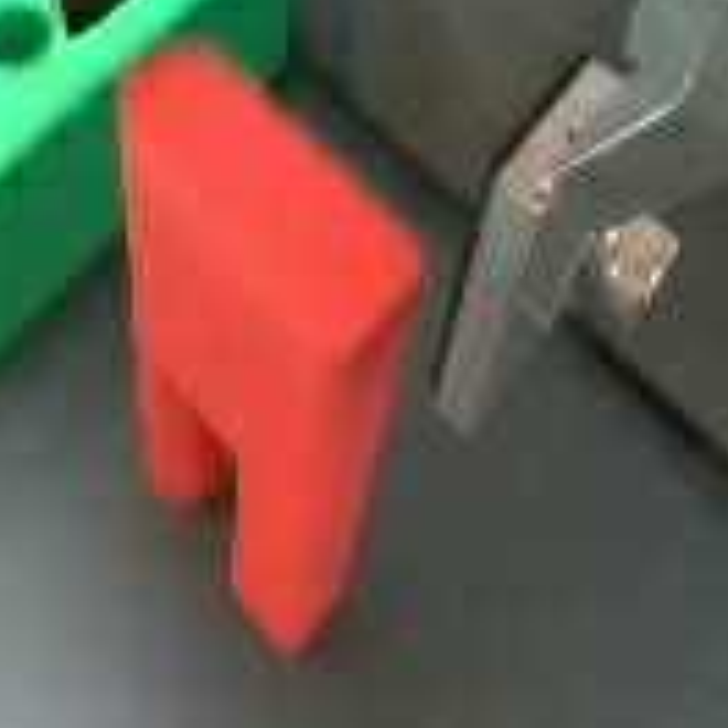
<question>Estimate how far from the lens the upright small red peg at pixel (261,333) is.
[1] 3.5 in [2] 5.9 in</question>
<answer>2</answer>
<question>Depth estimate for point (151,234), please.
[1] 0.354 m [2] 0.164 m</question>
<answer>2</answer>
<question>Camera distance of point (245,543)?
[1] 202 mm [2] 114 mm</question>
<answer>1</answer>
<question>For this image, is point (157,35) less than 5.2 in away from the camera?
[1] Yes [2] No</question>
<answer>2</answer>
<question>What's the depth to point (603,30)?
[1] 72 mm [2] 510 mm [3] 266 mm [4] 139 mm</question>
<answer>3</answer>
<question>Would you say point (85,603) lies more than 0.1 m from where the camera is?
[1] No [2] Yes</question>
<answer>2</answer>
